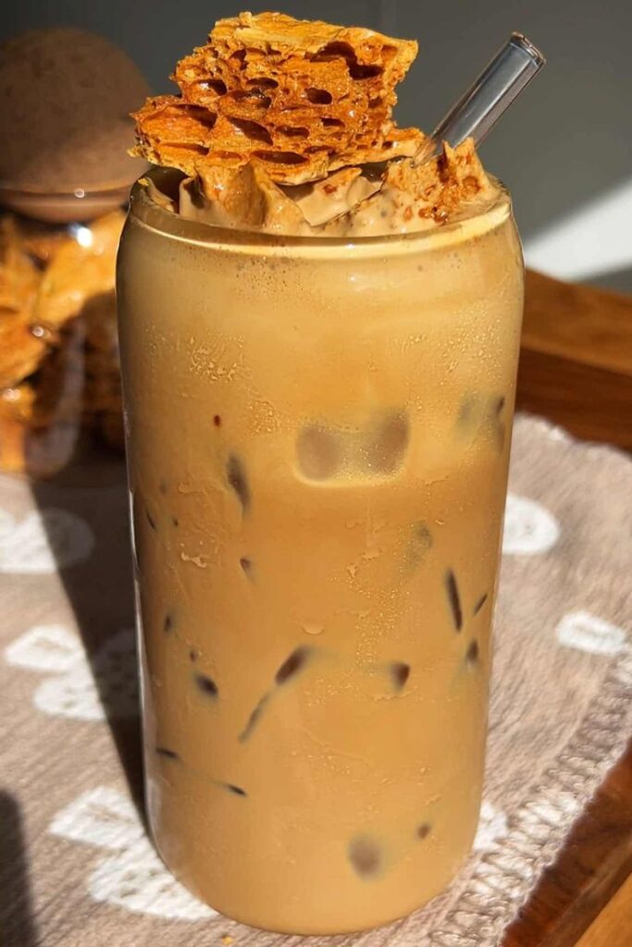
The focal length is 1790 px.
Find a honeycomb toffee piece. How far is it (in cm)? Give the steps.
Pixel: (279, 99)
Edge pixels: (134, 116), (396, 84)
Apparent size = √((396 - 134)² + (116 - 84)²) = 264 px
Actual size ≈ 4.6 cm
Distance from the camera = focal length · actual size / apparent size = 1790 · 4.6 / 264 = 31.2 cm
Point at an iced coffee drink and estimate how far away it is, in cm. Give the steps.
Pixel: (311, 478)
Edge pixels: (304, 28), (324, 929)
Apparent size = √((324 - 304)² + (929 - 28)²) = 901 px
Actual size ≈ 16.2 cm
Distance from the camera = focal length · actual size / apparent size = 1790 · 16.2 / 901 = 32.2 cm
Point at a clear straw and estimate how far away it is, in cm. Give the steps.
Pixel: (486, 96)
Edge pixels: (418, 164), (535, 46)
Apparent size = √((535 - 418)² + (164 - 46)²) = 166 px
Actual size ≈ 3.0 cm
Distance from the camera = focal length · actual size / apparent size = 1790 · 3.0 / 166 = 32.3 cm
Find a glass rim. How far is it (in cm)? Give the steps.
Pixel: (297, 243)
Edge pixels: (129, 218), (504, 221)
Apparent size = √((504 - 129)² + (221 - 218)²) = 375 px
Actual size ≈ 6.4 cm
Distance from the camera = focal length · actual size / apparent size = 1790 · 6.4 / 375 = 30.5 cm
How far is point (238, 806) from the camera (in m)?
0.346
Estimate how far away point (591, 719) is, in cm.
41.7
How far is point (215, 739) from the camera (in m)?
0.343
